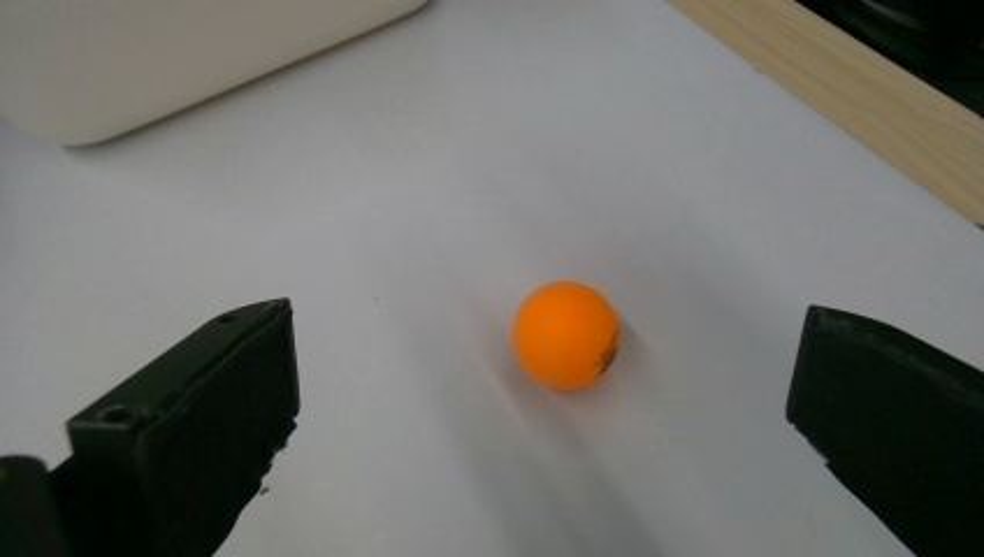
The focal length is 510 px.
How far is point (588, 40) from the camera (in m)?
0.293
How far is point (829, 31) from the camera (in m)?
0.314
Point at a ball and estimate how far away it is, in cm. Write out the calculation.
Location: (567, 335)
Edges: (540, 383), (589, 286)
Size in the image = sqrt((589 - 540)^2 + (383 - 286)^2) = 109 px
Actual size: about 4.0 cm
Distance = focal length * actual size / size in the image = 510 * 4.0 / 109 = 18.7 cm
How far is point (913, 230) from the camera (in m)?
0.221
